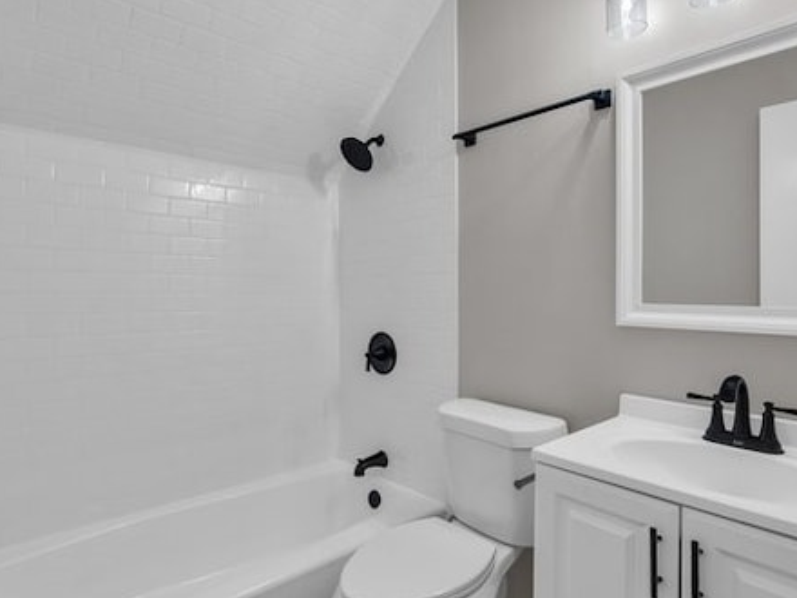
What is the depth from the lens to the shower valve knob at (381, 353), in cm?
237.1
